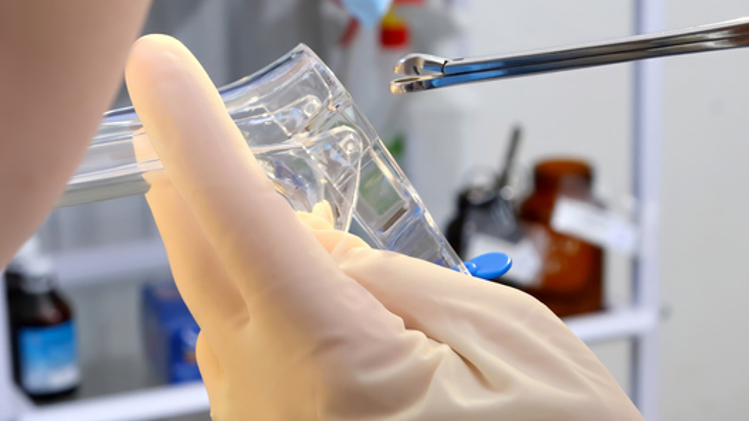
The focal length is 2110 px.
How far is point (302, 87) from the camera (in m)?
0.531
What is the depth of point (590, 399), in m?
0.485
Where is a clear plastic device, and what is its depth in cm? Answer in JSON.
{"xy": [292, 156], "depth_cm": 54.4}
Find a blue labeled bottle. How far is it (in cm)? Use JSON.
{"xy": [41, 328], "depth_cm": 110.8}
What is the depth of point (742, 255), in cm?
156.6
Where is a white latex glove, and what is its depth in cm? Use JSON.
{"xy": [430, 411], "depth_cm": 47.5}
